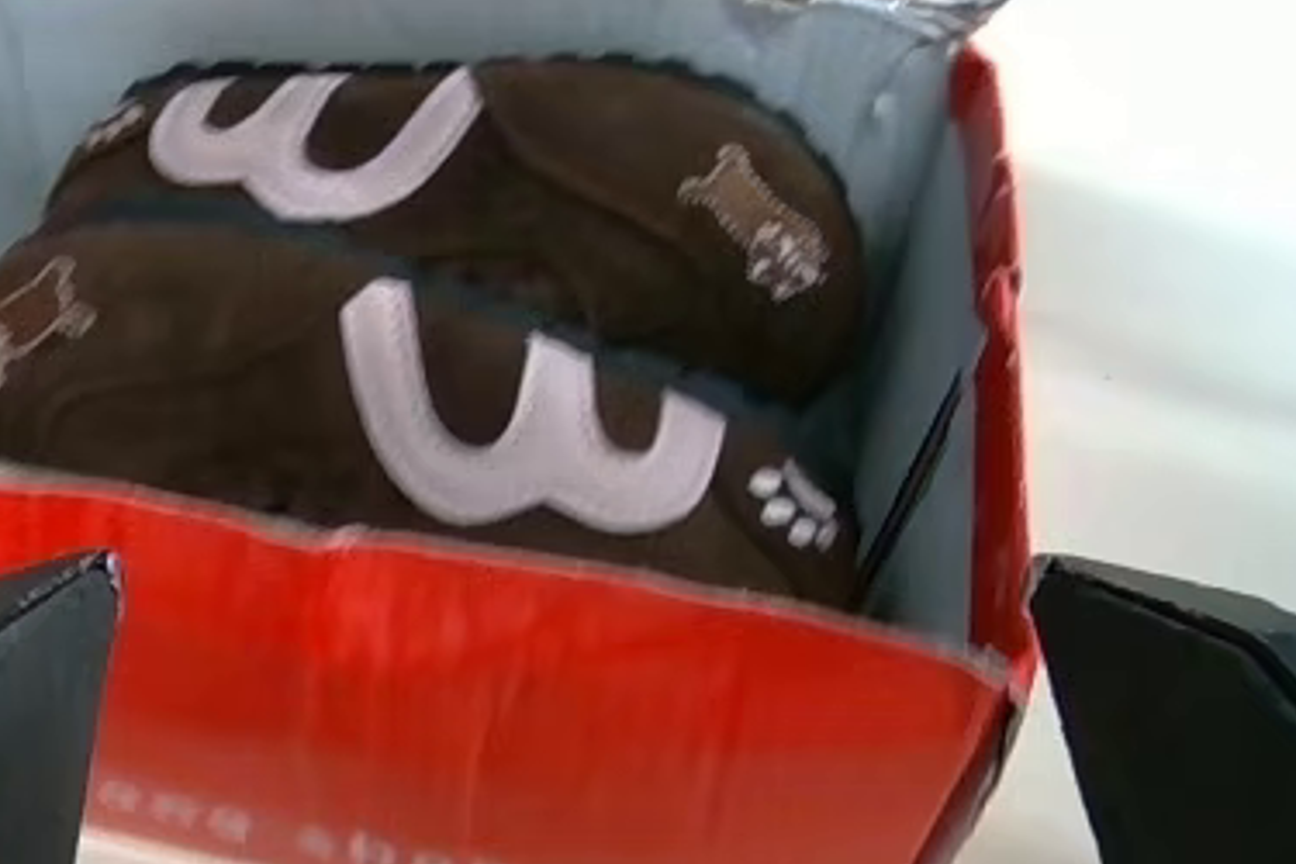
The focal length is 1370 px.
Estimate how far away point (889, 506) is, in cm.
22.2
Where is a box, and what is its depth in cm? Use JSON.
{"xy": [630, 758], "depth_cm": 17.4}
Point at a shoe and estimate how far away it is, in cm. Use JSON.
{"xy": [641, 205], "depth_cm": 23.4}
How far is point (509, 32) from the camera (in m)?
0.25
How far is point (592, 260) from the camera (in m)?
0.23
